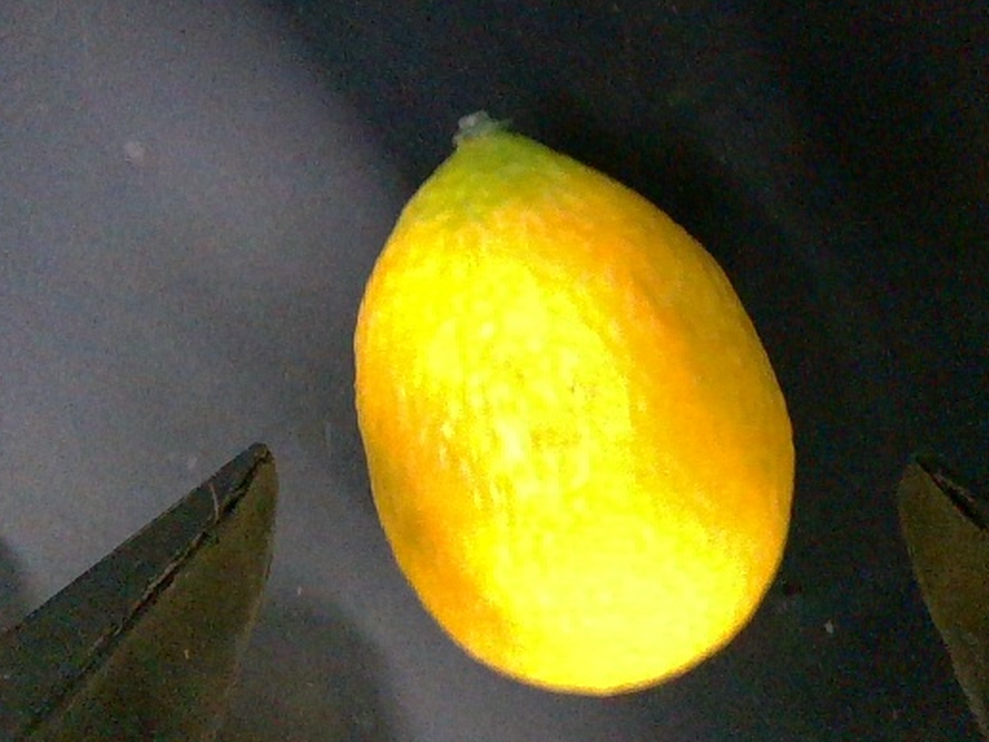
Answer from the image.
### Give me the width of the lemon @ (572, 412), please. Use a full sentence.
The width across the lemon @ (572, 412) works out to 6.7 centimeters.

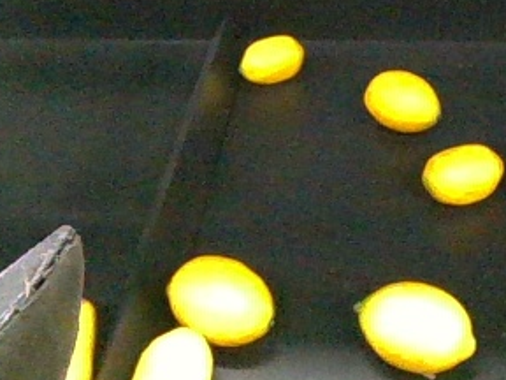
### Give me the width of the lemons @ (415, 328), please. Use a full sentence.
The width across the lemons @ (415, 328) works out to 8.0 centimeters.

